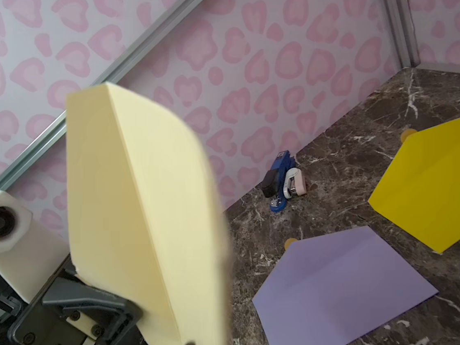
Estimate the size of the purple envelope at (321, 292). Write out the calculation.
Physical size ≈ 22.0 cm
Opposite edges: (262, 326), (395, 251)
Size in the image = sqrt((395 - 262)^2 + (326 - 251)^2) = 153 px
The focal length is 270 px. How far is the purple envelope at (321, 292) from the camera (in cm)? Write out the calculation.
Depth = focal length * physical size / size in the image = 270 * 22.0 / 153 = 38.8 cm
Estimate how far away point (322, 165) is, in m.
0.590
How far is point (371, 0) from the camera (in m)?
0.575
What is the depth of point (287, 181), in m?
0.585
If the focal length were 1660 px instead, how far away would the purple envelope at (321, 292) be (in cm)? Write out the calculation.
Depth = focal length * physical size / size in the image = 1660 * 22.0 / 153 = 238.7 cm
